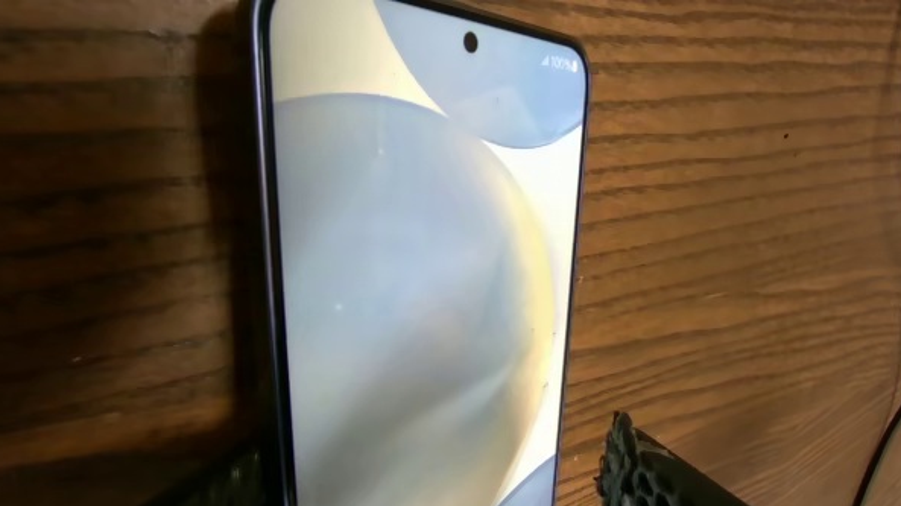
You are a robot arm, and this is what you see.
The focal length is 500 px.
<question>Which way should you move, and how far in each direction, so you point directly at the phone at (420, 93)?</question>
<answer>0 cm to the left / 6 cm up</answer>
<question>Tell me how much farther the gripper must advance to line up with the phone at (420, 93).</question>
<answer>2 cm</answer>
